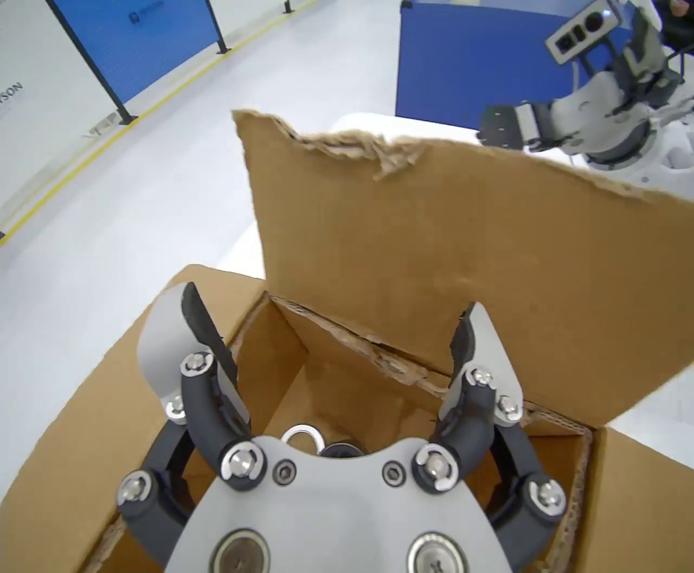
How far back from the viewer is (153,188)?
5.350ft

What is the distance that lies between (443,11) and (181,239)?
143.2cm

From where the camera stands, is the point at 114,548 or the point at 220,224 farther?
the point at 220,224

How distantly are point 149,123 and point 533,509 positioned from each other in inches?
117.10

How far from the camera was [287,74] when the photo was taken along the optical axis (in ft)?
7.39

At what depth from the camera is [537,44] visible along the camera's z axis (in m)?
0.56

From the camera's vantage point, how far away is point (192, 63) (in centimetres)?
249.2

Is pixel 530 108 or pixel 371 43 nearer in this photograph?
pixel 530 108

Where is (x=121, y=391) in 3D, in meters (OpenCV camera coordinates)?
(-0.161, 0.074, 0.185)

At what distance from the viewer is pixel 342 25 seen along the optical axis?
108.97 inches

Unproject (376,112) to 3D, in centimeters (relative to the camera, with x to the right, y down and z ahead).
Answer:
(28.6, -129.8, 183.4)

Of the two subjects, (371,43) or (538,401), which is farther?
(371,43)

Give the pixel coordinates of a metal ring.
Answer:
(302,433)

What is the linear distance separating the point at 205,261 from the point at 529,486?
1.44m

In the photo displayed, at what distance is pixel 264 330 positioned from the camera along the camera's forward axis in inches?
8.70

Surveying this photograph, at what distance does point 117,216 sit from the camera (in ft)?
5.03

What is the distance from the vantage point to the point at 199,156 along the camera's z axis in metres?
1.75

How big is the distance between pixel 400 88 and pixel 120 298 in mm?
1512
